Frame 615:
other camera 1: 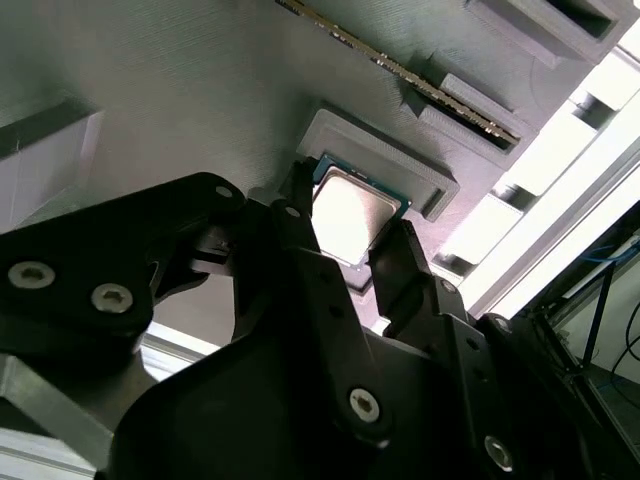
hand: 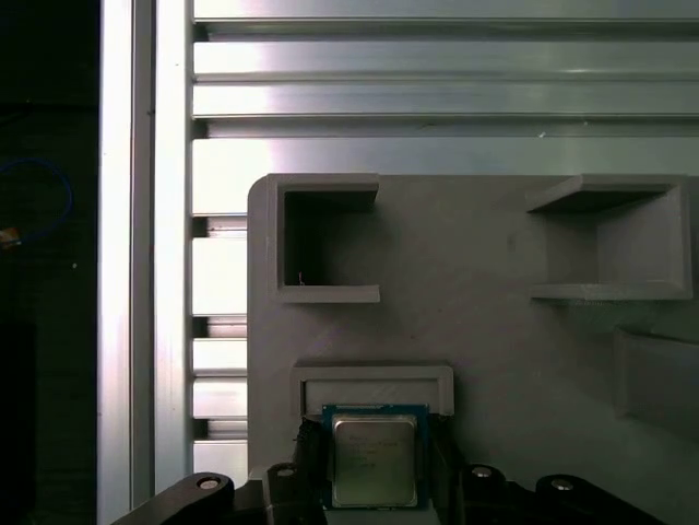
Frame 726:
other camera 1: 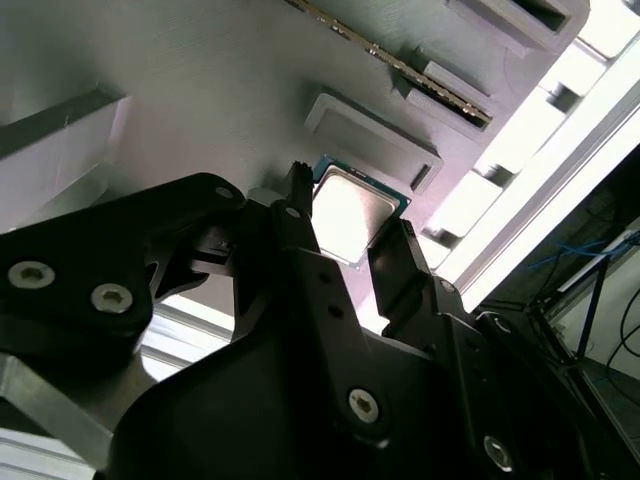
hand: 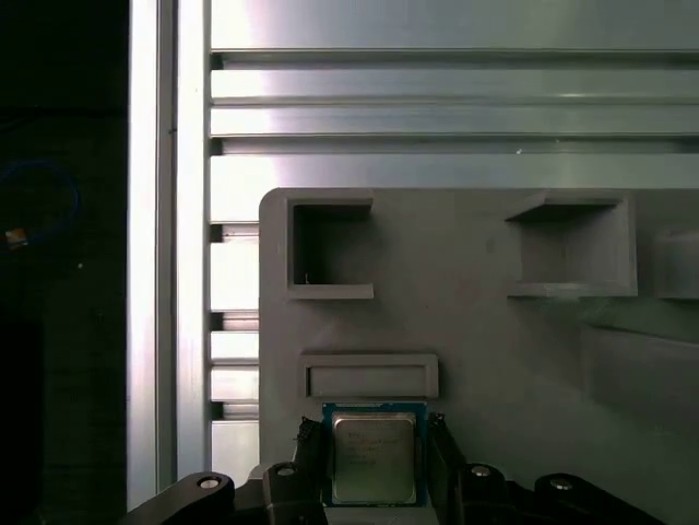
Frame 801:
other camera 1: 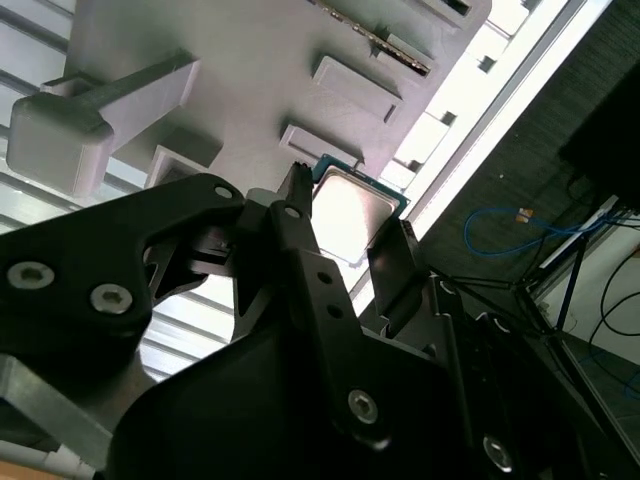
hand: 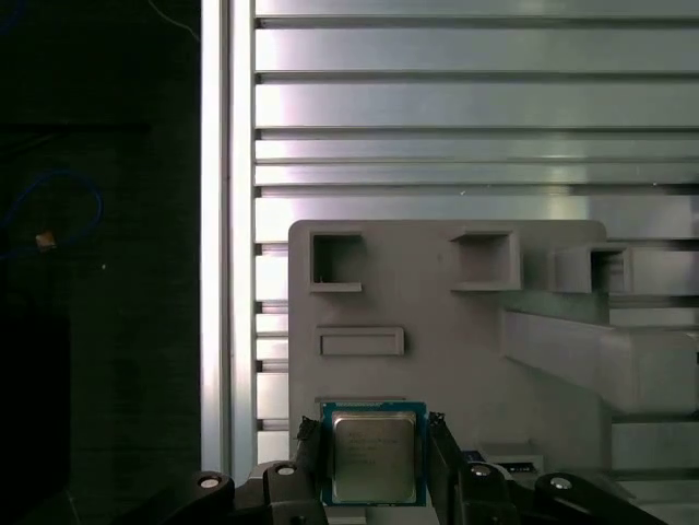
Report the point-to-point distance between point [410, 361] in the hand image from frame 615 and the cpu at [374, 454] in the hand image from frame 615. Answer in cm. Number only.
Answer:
3.6
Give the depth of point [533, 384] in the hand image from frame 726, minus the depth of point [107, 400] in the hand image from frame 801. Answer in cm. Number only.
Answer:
-92.6
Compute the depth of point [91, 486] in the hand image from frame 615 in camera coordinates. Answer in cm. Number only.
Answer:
98.2
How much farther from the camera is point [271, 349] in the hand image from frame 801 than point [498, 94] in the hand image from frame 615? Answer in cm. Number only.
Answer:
11.9
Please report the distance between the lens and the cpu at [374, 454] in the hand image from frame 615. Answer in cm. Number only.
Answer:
14.8
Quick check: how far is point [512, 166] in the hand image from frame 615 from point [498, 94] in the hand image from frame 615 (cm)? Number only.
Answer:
3.1
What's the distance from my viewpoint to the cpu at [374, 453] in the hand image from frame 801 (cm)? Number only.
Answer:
14.8
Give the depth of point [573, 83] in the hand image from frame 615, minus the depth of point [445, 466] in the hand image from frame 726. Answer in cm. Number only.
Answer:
5.7
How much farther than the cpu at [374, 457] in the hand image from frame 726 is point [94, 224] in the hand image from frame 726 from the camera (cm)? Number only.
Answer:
89.1
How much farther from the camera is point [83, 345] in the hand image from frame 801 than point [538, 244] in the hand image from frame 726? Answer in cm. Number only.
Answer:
93.0
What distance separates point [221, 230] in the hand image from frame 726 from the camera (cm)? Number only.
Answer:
19.8
